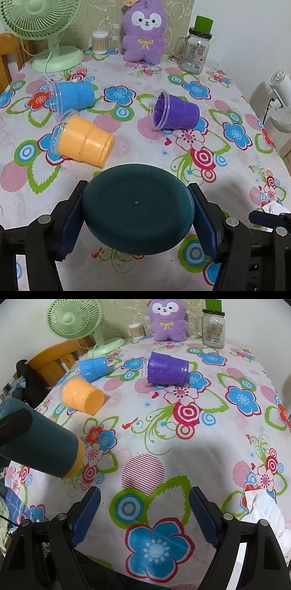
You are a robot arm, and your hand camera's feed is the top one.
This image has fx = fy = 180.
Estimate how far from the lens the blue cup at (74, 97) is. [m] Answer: 0.318
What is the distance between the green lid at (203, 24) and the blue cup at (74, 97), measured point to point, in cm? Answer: 40.9
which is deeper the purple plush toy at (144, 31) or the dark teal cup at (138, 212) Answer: purple plush toy
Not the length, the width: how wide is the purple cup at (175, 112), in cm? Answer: 6.1
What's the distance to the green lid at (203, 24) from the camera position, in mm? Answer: 424
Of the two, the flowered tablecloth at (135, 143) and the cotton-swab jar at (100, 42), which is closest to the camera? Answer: flowered tablecloth
